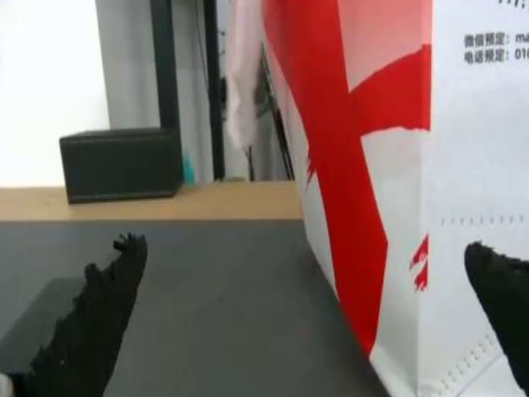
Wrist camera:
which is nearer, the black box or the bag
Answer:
the bag
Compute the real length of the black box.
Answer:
21.6 cm
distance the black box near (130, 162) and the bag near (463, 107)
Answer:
63.6 cm
